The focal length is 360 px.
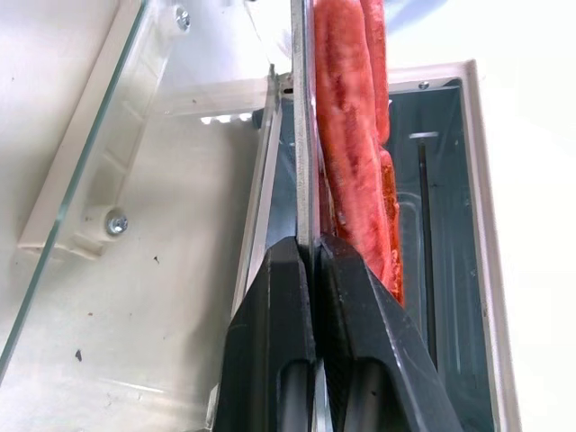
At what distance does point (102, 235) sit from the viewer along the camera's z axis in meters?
0.17

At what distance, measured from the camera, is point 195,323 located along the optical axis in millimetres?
254

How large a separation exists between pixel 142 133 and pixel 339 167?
0.14 m

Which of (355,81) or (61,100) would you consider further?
(61,100)

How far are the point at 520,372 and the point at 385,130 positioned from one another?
142 millimetres

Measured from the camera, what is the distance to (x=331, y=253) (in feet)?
0.25

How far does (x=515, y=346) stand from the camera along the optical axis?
6.97 inches

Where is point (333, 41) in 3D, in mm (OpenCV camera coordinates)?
(15, -52, 105)

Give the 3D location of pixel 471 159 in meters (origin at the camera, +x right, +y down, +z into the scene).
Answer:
(0.117, -0.035, 0.219)

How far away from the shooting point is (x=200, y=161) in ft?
0.88

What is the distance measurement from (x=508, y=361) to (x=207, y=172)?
224mm

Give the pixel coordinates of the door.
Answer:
(99, 170)

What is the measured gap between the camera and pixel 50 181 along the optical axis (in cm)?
14.6

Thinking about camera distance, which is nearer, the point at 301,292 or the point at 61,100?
the point at 301,292

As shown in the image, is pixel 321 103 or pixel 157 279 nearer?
pixel 321 103

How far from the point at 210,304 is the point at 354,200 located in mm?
195

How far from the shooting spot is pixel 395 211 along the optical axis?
12.3cm

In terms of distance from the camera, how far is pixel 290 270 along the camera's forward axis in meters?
0.07
